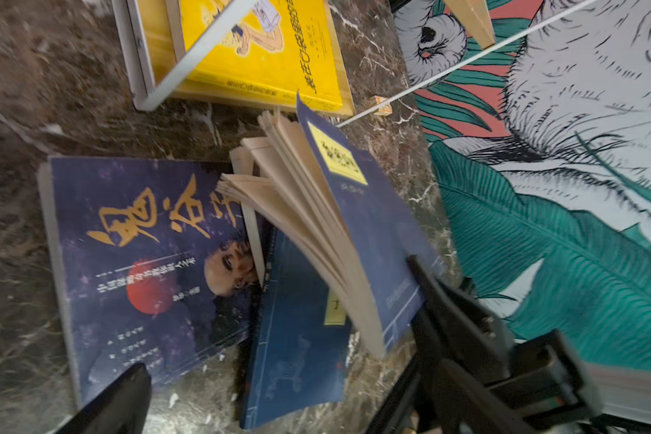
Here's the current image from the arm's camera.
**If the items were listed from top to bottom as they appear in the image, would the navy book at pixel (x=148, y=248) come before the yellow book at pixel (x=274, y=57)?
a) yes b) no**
b) no

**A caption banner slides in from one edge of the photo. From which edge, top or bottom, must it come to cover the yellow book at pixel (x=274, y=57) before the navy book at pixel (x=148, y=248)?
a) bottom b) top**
b) top

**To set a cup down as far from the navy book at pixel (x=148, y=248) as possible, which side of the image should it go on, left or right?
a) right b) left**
a) right

